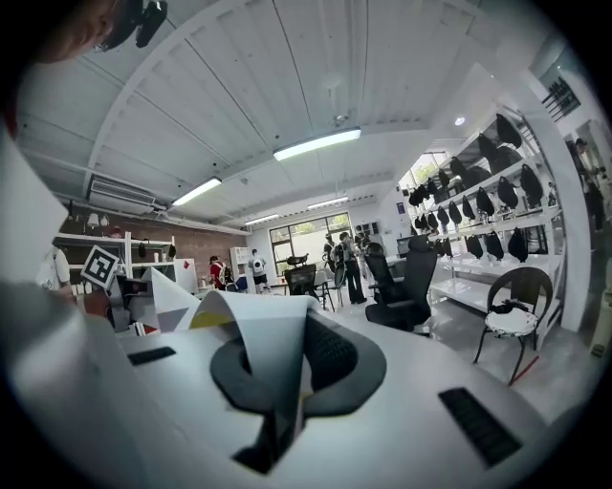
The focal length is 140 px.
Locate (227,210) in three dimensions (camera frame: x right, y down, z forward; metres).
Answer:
(-2.332, -0.871, 3.949)

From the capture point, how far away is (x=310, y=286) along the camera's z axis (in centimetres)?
200.9

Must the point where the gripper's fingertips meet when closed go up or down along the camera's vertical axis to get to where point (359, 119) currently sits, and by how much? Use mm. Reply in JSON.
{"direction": "up", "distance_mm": 1767}

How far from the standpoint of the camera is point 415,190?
1850mm

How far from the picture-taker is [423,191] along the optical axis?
1.708 metres

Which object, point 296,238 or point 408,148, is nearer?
point 408,148

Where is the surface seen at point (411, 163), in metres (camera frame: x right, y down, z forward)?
(2.467, -1.770, 2.680)

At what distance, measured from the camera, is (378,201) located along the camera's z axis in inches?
174.78

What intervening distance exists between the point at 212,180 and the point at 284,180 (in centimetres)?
154.8

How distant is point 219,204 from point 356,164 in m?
3.507

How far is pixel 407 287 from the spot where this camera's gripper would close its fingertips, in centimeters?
164.2

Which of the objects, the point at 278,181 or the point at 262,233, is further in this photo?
the point at 262,233

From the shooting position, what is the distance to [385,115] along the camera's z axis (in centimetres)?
152.8

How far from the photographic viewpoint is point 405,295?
51.31 inches

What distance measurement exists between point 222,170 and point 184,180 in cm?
78.8

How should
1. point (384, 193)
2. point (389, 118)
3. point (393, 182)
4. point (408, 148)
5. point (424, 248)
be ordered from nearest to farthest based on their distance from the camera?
point (424, 248) → point (389, 118) → point (408, 148) → point (393, 182) → point (384, 193)

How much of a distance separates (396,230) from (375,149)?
2922 mm

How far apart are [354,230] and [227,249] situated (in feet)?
14.382

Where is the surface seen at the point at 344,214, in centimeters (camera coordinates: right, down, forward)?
(124.0, -80.5, 443.9)

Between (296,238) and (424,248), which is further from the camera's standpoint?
(296,238)

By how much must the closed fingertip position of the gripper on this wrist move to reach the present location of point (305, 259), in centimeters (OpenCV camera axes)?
(0.7, 21.9, 188.3)

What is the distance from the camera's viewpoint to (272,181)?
3008 mm

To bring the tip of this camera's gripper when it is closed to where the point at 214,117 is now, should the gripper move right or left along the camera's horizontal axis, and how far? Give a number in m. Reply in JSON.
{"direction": "left", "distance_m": 1.056}

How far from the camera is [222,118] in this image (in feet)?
4.163

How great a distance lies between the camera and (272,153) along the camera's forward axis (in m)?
2.005

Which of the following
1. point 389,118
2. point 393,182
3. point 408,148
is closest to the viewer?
point 389,118

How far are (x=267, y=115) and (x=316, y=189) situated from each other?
2.435 meters
